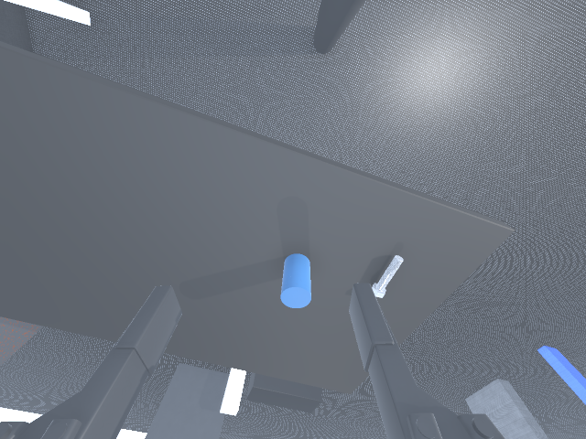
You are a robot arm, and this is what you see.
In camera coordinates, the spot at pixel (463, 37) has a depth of 0.946 metres.
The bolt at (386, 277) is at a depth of 0.425 metres.
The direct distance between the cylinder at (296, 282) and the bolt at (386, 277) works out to 0.179 metres.
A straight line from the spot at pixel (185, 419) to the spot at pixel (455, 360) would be 2.439 metres long.
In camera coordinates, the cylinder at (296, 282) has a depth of 0.365 metres.
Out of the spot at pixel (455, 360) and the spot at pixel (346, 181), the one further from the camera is the spot at pixel (455, 360).
